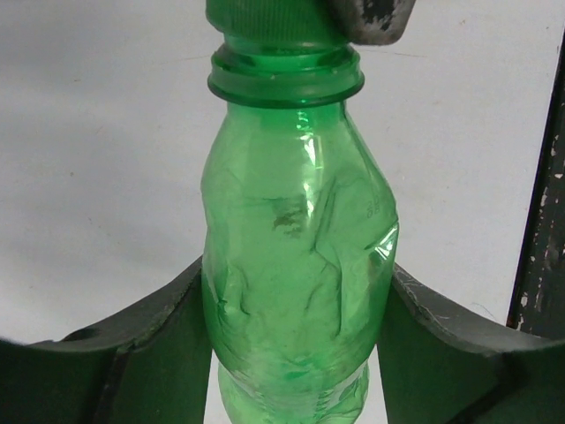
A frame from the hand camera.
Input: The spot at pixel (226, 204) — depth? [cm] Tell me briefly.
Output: In camera coordinates, the spot at pixel (226, 204) has a depth of 8.0 centimeters.
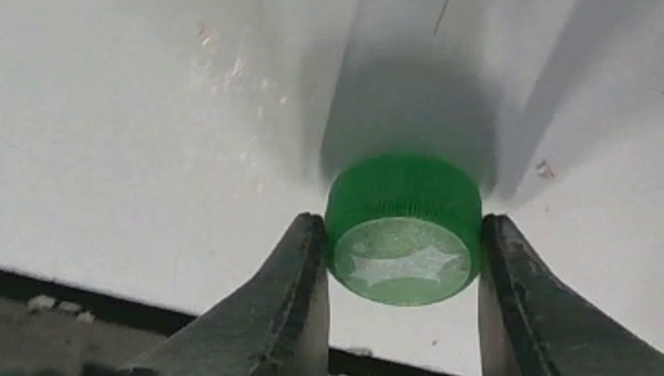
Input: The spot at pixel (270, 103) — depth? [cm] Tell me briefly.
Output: In camera coordinates, the spot at pixel (270, 103) has a depth of 14.2 centimeters.
